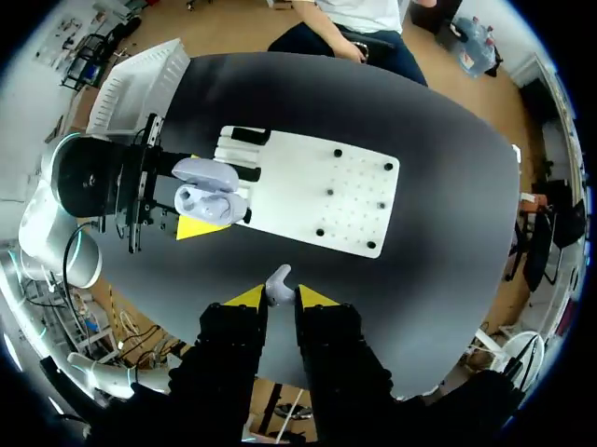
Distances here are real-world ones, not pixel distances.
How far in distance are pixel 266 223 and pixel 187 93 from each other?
1.099ft

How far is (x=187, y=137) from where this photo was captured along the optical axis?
1.075ft

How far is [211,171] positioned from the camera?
0.357 ft

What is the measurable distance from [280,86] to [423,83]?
60.0 centimetres

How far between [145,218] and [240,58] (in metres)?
0.375

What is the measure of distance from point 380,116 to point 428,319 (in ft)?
1.262

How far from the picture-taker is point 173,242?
341 mm

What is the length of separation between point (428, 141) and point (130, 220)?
425 mm

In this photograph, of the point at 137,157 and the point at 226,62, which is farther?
the point at 226,62

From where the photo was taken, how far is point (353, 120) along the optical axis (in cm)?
27.9

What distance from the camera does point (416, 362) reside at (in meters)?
0.275

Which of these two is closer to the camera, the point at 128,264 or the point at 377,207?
the point at 377,207

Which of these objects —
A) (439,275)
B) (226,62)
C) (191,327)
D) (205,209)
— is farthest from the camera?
(191,327)

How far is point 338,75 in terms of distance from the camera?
0.278 metres

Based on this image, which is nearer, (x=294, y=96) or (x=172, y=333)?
(x=294, y=96)

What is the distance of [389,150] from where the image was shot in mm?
272

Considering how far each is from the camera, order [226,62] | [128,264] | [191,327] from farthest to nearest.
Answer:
[128,264]
[191,327]
[226,62]

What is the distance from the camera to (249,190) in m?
0.302

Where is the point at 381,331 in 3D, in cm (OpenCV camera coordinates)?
(17.3, 21.1, 28.7)

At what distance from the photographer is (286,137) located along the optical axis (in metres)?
0.290

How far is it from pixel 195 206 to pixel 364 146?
26.0 cm

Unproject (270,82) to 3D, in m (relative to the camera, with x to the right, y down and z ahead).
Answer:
(-0.030, -0.245, 0.298)

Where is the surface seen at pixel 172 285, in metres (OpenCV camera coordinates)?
(-0.245, 0.145, 0.350)
